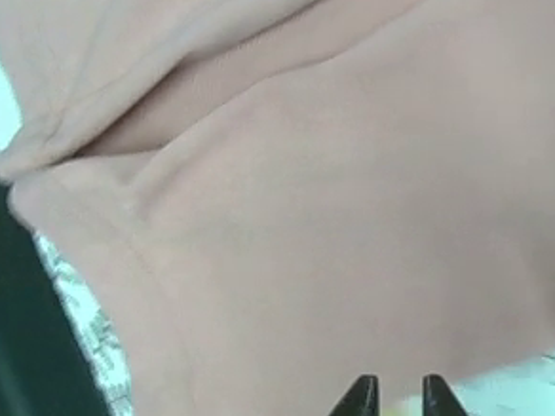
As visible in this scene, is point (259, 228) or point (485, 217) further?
point (259, 228)

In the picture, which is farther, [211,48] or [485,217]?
[211,48]

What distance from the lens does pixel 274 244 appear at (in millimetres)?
251

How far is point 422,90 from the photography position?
0.703ft

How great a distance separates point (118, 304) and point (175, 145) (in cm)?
6.9

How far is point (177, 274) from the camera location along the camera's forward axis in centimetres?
27.7

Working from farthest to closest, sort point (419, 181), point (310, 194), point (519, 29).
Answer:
point (310, 194), point (419, 181), point (519, 29)

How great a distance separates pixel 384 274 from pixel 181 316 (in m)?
0.087

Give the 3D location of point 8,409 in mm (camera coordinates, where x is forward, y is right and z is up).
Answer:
(347, -119, -90)

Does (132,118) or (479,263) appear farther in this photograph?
(132,118)

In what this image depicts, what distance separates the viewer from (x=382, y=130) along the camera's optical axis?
223mm

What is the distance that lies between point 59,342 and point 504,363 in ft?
0.628

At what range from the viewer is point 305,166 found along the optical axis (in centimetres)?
24.0

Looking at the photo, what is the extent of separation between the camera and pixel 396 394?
23.0 centimetres

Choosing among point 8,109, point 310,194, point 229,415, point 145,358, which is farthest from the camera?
point 8,109

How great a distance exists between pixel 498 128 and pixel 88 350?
192 millimetres

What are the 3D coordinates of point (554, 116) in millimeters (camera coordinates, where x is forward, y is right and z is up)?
(193, 73, 25)

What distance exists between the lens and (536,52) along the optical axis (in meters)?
0.194

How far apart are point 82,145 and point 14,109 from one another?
3.9 centimetres

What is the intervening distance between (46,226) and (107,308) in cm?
4.1

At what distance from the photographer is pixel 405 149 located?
0.718 ft

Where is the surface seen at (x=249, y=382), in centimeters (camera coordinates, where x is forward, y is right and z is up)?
(26.4, -1.0, -6.2)

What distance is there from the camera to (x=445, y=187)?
21.3cm
